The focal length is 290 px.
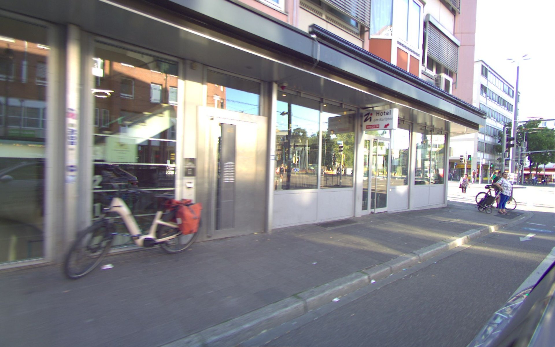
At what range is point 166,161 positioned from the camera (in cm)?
460

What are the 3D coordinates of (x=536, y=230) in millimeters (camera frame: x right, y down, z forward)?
(7216, 1595, 7881)

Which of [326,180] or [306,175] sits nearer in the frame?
[326,180]

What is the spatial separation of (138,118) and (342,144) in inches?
216

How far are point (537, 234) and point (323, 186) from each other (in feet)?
18.2

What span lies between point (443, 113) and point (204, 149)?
319 inches

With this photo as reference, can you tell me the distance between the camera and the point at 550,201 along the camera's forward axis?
16.3 meters

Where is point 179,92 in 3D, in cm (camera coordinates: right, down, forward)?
(-154, -122, 470)

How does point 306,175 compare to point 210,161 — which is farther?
point 306,175

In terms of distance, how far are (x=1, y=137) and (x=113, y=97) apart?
615 centimetres

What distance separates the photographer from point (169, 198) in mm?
4269

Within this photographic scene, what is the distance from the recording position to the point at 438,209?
34.4ft

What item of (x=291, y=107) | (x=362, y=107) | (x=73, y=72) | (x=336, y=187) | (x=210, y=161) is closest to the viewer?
(x=73, y=72)

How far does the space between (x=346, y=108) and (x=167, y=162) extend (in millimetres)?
5693

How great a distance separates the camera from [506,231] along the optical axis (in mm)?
7662

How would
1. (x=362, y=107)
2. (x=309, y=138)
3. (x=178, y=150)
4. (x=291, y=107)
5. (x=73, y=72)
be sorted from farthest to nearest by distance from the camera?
1. (x=309, y=138)
2. (x=291, y=107)
3. (x=362, y=107)
4. (x=178, y=150)
5. (x=73, y=72)

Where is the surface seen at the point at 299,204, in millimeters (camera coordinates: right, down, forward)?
(588, 770, 6605)

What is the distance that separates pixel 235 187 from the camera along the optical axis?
5369 millimetres

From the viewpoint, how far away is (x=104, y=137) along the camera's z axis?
13.2 ft

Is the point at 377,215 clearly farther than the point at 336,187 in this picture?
Yes

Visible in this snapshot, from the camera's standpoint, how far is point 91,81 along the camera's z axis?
12.8ft

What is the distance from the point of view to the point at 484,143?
48967 millimetres

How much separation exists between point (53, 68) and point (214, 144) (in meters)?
2.34
